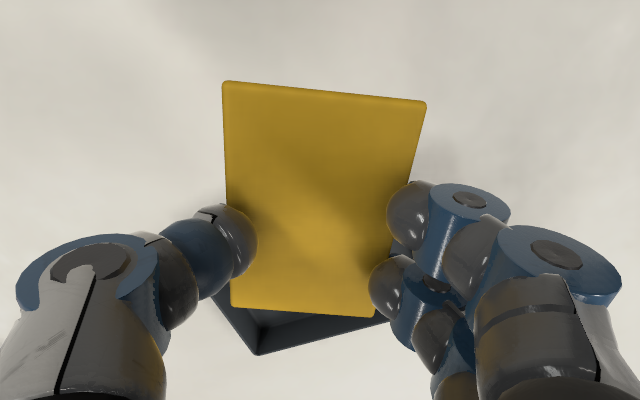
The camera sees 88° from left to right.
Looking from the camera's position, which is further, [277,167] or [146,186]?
[146,186]

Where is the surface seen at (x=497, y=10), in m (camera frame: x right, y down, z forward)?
(0.115, -0.123, 0.217)

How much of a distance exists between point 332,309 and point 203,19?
0.201 meters

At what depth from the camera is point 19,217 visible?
29.5cm

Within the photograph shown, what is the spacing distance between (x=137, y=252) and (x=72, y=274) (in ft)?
0.043

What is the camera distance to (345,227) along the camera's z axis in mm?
117

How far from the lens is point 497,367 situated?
2.12 inches

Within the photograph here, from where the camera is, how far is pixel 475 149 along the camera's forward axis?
0.861ft

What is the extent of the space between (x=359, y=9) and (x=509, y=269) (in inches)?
8.02

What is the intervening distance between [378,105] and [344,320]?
0.269m

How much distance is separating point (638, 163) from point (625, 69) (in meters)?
0.081

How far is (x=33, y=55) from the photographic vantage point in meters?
0.232

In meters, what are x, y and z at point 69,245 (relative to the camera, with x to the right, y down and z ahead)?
(-0.059, 0.011, 0.079)

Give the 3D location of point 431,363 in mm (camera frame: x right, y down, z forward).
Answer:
(31, 46, 94)

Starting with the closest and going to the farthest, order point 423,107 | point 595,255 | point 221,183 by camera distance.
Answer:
point 595,255 → point 423,107 → point 221,183

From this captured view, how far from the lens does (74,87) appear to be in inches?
9.53

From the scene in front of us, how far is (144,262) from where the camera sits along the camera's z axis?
0.251 ft

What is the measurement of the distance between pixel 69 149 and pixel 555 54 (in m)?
0.366

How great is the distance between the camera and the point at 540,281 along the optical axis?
0.204 feet

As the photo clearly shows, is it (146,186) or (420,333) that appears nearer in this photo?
(420,333)

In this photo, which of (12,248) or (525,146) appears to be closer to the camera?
(525,146)

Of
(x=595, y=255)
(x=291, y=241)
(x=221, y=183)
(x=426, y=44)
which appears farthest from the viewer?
(x=221, y=183)

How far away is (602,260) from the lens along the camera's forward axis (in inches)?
2.77
